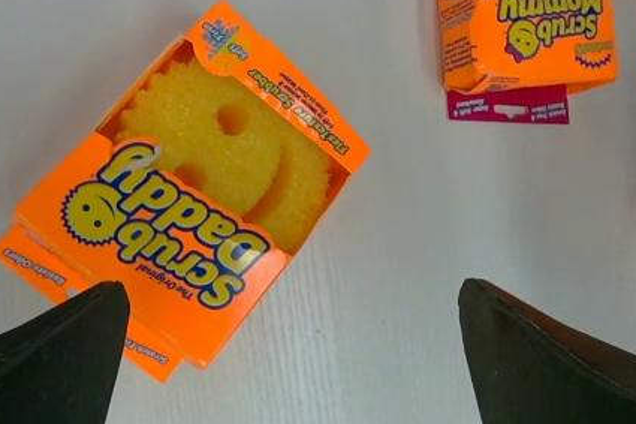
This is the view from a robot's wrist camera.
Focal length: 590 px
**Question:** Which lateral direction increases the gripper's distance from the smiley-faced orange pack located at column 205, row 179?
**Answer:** right

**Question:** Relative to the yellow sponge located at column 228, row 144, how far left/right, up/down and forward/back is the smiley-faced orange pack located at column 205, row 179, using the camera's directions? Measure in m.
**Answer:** left 0.009 m, down 0.016 m, back 0.006 m

